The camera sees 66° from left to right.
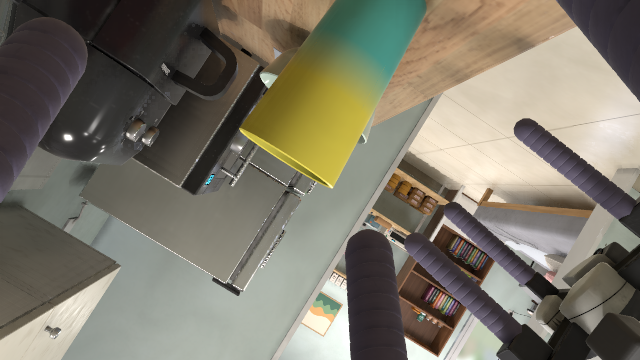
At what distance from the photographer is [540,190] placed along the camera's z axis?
3.89 metres

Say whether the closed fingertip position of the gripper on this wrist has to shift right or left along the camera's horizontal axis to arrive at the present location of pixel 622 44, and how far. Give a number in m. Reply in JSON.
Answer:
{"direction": "right", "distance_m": 0.038}

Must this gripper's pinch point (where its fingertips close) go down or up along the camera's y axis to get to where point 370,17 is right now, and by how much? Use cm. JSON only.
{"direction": "up", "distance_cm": 10.0}

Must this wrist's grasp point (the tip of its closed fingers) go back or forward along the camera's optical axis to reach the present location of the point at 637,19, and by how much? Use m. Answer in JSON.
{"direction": "back", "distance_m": 0.082}

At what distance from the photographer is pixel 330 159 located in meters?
0.38

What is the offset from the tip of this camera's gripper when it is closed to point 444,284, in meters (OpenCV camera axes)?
(0.086, 0.097, 0.196)

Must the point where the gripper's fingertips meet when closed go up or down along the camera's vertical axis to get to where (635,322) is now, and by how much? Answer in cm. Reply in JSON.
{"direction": "down", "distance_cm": 10.5}

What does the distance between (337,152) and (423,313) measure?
5.70 m

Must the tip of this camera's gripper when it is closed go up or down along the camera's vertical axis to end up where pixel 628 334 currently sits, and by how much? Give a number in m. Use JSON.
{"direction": "down", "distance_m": 0.107}

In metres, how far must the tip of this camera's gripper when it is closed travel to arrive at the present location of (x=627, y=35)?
0.09

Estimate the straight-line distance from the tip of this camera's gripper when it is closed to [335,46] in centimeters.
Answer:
25.4

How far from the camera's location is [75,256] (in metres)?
1.20

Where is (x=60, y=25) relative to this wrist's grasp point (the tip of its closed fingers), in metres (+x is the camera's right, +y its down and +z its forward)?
(-0.060, -0.011, -0.021)

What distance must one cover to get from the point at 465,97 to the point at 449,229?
2929mm

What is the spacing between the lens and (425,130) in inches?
165.48

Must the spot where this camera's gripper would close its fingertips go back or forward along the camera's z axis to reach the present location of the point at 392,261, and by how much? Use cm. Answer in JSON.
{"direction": "forward", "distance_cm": 3.0}

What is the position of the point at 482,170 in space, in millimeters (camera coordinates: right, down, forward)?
(1418, -83, 4319)

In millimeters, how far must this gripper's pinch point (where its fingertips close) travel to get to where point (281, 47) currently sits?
684

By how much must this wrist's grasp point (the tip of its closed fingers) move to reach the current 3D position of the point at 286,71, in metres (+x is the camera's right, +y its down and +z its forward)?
(-0.025, -0.060, 0.255)

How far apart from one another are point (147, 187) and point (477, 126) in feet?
8.15
